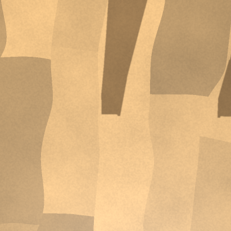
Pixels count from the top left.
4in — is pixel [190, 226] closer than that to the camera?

No

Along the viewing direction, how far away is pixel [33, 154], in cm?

18

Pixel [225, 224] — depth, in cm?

17

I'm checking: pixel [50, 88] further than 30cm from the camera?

No

